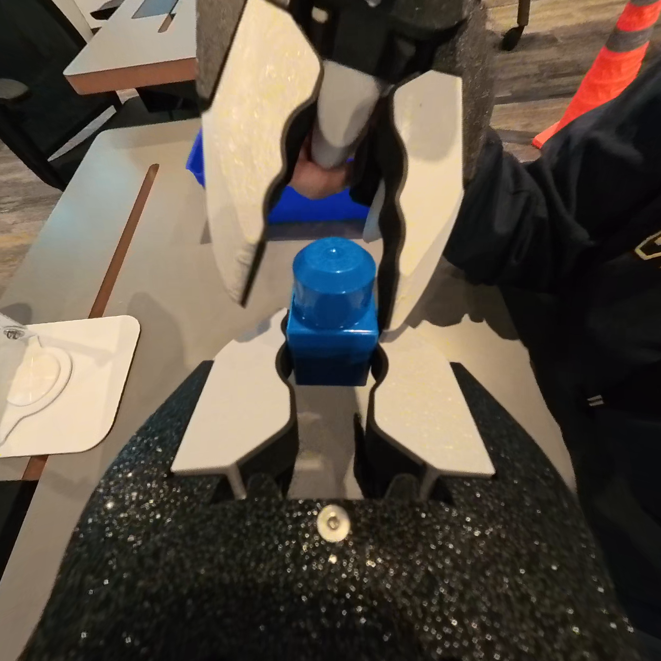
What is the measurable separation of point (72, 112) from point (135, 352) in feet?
4.090

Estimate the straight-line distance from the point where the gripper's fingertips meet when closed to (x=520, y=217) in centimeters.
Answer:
21.2

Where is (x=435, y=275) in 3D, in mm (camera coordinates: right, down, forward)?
(136, -71, 357)

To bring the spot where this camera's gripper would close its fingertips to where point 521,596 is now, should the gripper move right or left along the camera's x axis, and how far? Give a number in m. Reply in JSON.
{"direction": "right", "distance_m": 0.028}

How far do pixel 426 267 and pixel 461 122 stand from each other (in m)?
0.053

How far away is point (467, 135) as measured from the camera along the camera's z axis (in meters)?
0.097

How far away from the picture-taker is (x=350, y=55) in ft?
0.336

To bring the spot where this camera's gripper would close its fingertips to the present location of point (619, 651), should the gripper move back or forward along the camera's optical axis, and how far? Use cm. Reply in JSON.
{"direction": "back", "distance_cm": 10.4}

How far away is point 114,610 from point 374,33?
159mm

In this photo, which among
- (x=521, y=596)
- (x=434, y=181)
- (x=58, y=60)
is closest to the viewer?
(x=521, y=596)

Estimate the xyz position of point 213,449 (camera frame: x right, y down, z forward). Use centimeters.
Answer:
(-2.8, 2.8, 6.6)

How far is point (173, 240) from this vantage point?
0.433 m

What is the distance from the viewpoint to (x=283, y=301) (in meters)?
0.362

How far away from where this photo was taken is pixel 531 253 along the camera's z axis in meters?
0.258

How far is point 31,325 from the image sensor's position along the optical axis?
37.9 cm

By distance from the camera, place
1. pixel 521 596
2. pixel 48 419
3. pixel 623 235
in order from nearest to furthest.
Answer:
pixel 521 596 → pixel 623 235 → pixel 48 419

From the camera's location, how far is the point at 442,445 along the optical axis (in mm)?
67

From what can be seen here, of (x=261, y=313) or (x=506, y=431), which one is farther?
(x=261, y=313)

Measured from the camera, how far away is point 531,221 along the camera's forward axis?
0.793ft

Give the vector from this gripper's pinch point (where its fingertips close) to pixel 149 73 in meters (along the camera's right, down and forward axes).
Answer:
(-0.348, -0.485, 0.390)

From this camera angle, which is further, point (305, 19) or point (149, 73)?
point (149, 73)

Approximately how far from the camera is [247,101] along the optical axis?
0.082 metres

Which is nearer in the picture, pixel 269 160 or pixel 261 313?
pixel 269 160

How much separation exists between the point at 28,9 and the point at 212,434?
1.637 m

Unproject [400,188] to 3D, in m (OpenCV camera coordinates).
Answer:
(0.023, -0.047, 0.092)

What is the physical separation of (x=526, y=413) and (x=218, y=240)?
0.316 meters

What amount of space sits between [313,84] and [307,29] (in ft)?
0.100
